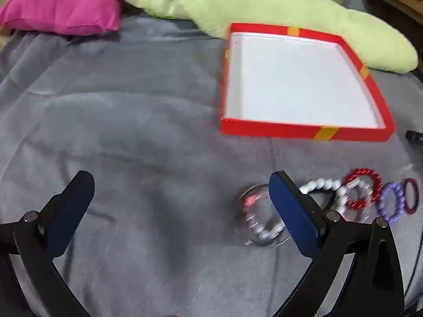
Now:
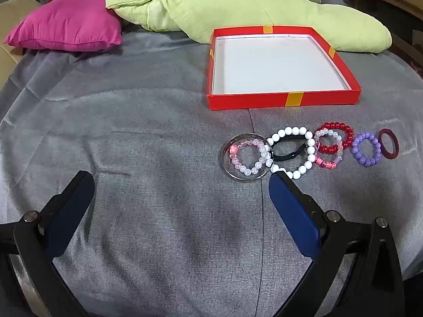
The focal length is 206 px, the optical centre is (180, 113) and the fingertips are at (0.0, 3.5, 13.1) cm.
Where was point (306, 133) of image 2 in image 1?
[339, 189]
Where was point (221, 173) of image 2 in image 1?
[230, 233]
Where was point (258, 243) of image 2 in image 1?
[262, 313]
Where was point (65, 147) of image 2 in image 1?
[41, 164]
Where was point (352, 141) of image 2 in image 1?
[380, 195]
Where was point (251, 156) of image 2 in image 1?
[269, 212]
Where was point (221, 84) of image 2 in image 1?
[237, 97]
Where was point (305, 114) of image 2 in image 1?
[335, 152]
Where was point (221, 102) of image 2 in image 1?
[237, 127]
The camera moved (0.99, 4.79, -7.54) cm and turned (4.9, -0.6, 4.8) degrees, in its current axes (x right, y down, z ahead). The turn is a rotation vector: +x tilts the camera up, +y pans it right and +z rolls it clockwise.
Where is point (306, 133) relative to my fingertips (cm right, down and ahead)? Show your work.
In image 1: (339, 189)
Lens distortion: too large to triangulate
Depth by eye ≈ 21.0 cm
Right of the camera ≈ 15.0 cm
Down from the camera ≈ 2.4 cm
From the fingertips = (right, down, depth) - fingertips = (15.0, 2.4, 21.0) - (0.0, 3.5, 13.1) = (15.0, -1.1, 7.9) cm
Would the fingertips close on that exact spot? no
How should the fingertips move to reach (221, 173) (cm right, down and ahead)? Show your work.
In image 1: (230, 233)
Lens distortion: too large to triangulate
Depth by eye ≈ 22.2 cm
Right of the camera ≈ 4.6 cm
Down from the camera ≈ 6.8 cm
From the fingertips = (right, down, depth) - fingertips = (4.6, 6.8, 22.2) - (0.0, 3.5, 13.1) = (4.6, 3.3, 9.1) cm
Would the fingertips close on that exact spot? no
